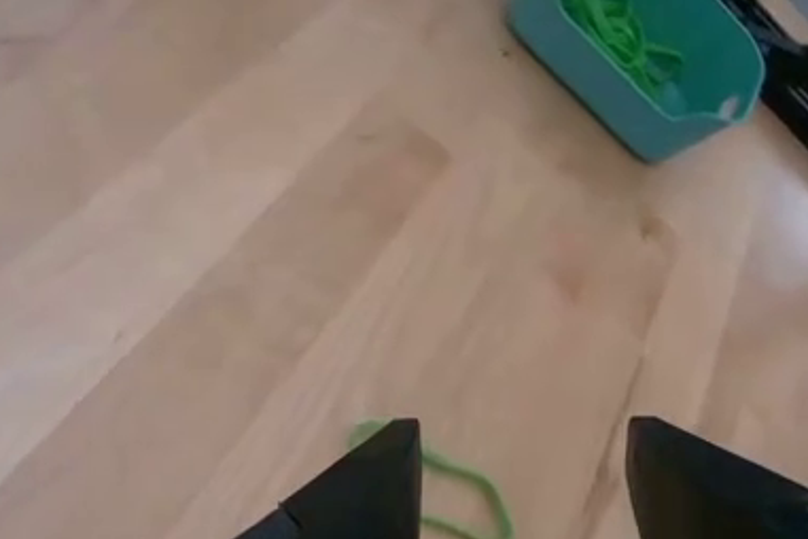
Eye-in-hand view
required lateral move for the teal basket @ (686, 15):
Right
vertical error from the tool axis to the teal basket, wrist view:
Up: 0.10 m
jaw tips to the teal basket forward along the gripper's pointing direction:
0.38 m
